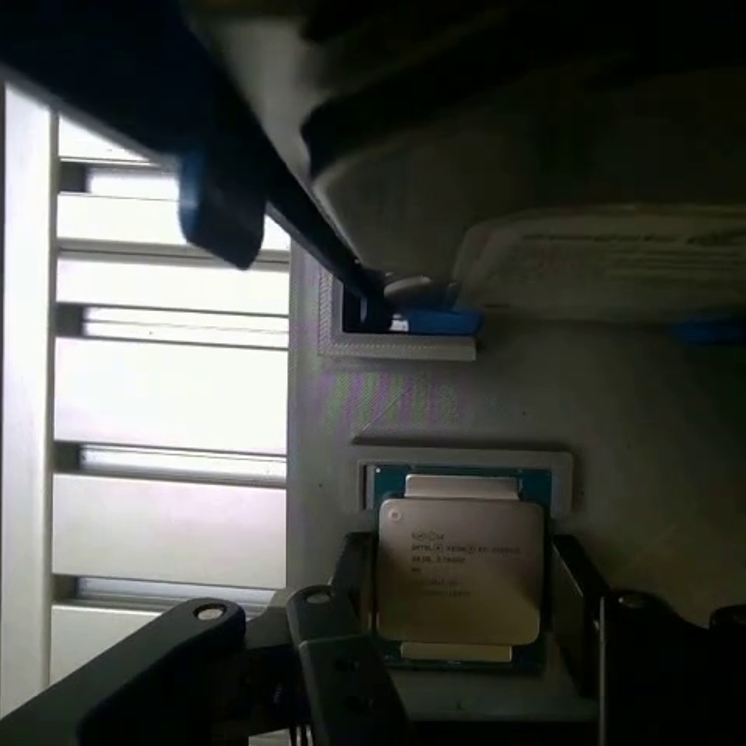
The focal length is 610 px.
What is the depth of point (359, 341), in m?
0.13
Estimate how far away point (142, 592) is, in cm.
18.0
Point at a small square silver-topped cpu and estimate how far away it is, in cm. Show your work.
Pixel: (460, 563)
Edges: (457, 642), (462, 499)
Span in the image = √((462 − 457)² + (642 − 499)²) = 143 px
Actual span ≈ 3.5 cm
Distance = focal length × actual span / span in the image = 610 × 3.5 / 143 = 14.9 cm
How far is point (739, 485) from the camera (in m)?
0.16
